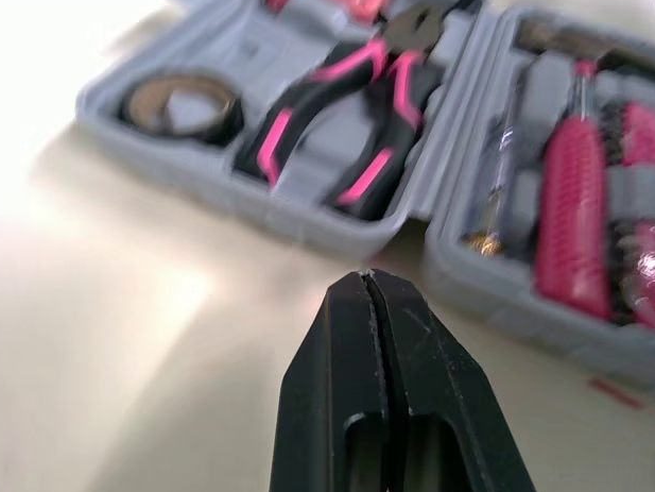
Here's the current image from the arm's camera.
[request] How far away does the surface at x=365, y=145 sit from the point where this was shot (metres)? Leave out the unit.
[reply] 0.157
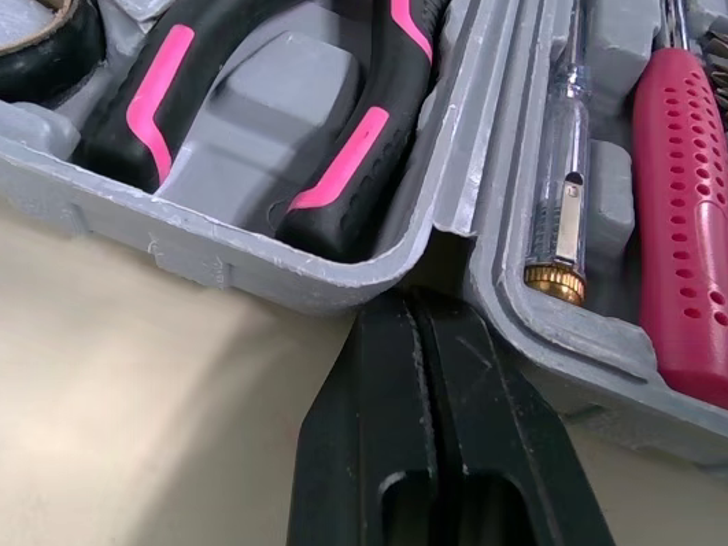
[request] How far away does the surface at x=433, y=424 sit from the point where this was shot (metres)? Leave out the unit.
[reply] 0.063
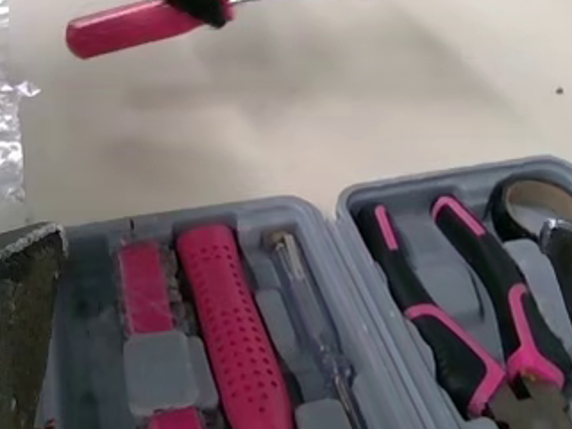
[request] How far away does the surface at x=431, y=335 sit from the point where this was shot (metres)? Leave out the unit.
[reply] 0.249
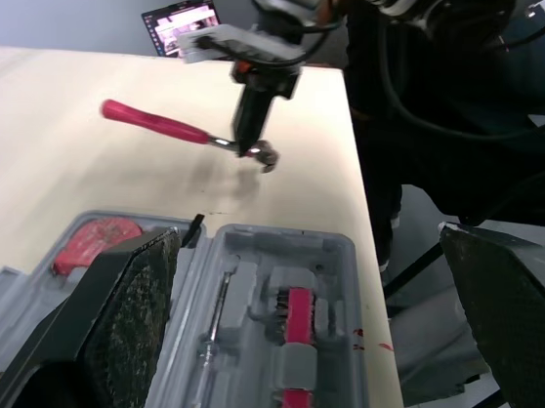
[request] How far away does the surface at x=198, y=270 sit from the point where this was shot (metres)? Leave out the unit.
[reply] 0.293
